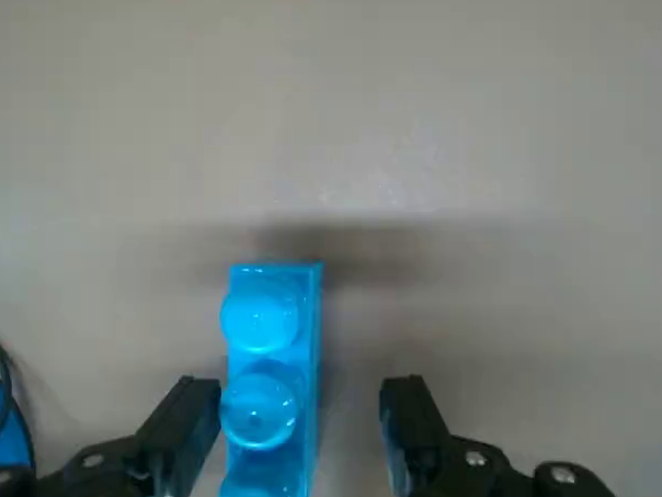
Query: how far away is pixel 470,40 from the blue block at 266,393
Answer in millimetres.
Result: 163 mm
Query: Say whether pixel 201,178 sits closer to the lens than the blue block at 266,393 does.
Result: No
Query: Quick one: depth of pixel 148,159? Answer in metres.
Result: 0.193 m
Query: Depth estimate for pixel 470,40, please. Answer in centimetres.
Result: 18.1 cm
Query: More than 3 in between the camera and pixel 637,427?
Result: Yes
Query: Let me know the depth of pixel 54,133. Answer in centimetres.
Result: 19.6 cm
